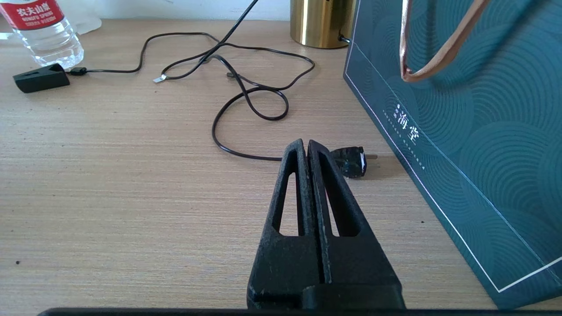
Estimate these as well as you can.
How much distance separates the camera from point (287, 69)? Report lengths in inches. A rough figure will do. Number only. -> 17
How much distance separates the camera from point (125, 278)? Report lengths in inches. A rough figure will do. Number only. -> 9
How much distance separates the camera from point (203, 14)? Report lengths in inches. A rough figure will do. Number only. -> 21
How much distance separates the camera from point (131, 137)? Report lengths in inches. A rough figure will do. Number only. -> 13
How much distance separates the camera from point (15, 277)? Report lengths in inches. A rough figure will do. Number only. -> 9
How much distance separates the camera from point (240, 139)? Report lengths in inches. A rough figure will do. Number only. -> 13
